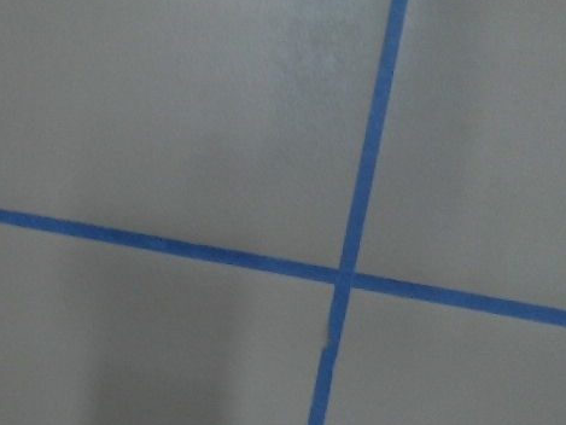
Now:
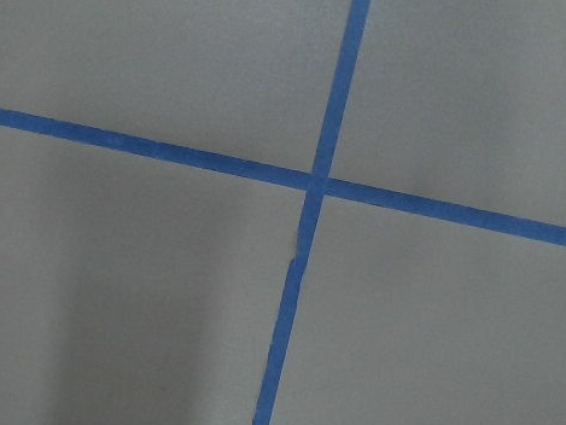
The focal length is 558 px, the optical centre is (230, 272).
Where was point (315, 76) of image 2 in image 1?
[338, 183]
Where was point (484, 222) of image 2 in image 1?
[499, 310]
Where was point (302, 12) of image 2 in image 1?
[324, 128]
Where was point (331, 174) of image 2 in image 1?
[357, 269]
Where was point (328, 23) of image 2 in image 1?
[348, 137]
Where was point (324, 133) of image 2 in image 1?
[348, 233]
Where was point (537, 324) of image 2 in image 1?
[555, 402]
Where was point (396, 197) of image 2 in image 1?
[417, 288]
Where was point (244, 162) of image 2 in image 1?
[276, 260]
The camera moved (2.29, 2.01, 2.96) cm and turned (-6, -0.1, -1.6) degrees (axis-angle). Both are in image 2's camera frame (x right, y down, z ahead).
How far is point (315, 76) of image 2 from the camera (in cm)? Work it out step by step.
Match in image 1: (338, 183)
Lens distortion: small
With the camera's turn undone = (338, 183) rotated by (6, 0.1, 1.6) degrees = (345, 125)
Shift in y = 125 − 76 = 49 px
Pixels from centre = 125 − 272 = -147 px
Depth = (focal length × move down − pixels from centre × move ahead) / shift = (558 × 2.01 − (-147) × 2.96) / 49 = (1121.58 − (-435.12)) / 49 = 1556.7 / 49 = 31.8 cm
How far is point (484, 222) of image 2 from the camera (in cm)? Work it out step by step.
Match in image 1: (499, 310)
Lens distortion: small
With the camera's turn undone = (499, 310) rotated by (6, 0.1, 1.6) degrees = (499, 259)
Shift in y = 259 − 222 = 37 px
Pixels from centre = 259 − 272 = -13 px
Depth = (focal length × move down − pixels from centre × move ahead) / shift = (558 × 2.01 − (-13) × 2.96) / 37 = (1121.58 − (-38.48)) / 37 = 1160.06 / 37 = 31.4 cm
